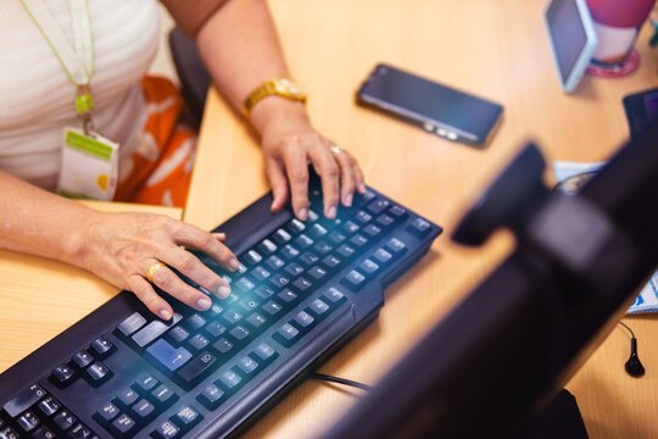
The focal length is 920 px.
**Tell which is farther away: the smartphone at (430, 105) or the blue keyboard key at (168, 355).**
smartphone

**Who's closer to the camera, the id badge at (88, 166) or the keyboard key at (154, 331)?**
keyboard key

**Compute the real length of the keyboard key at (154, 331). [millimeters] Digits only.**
47

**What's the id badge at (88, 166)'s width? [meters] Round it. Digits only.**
0.07

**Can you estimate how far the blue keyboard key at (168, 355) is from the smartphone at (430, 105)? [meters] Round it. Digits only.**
0.46

